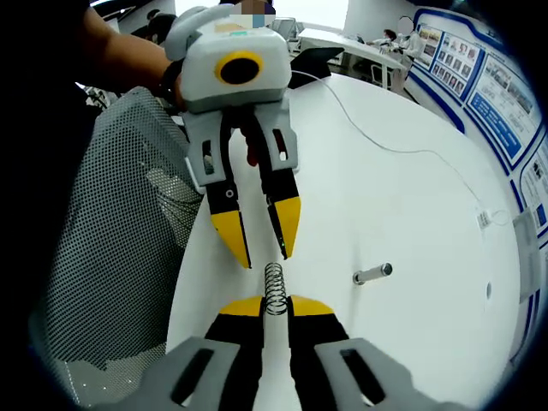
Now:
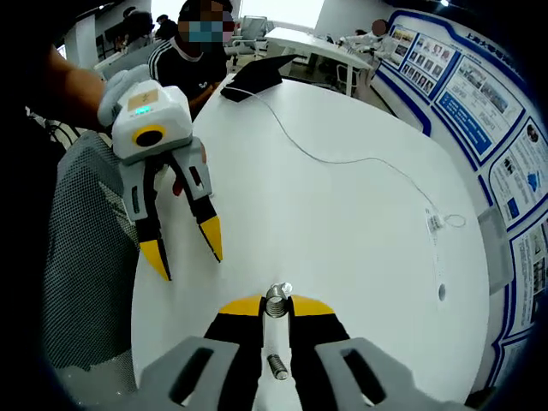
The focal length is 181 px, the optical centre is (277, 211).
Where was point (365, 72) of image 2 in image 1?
[398, 72]
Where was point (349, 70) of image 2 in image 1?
[384, 70]
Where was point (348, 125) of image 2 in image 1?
[401, 118]
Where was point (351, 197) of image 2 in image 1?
[417, 186]
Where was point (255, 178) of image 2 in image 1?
[326, 159]
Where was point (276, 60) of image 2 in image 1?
[327, 50]
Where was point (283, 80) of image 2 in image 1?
[332, 74]
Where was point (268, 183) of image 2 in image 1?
[340, 165]
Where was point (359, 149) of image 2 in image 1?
[415, 141]
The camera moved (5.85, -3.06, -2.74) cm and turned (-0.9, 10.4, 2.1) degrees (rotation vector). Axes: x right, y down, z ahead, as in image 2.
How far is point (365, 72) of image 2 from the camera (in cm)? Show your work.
In image 1: (398, 72)
Lens distortion: too large to triangulate
Depth by eye ≈ 157.4 cm
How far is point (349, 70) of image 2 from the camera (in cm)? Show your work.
In image 1: (384, 70)
Lens distortion: too large to triangulate
Depth by eye ≈ 136.9 cm
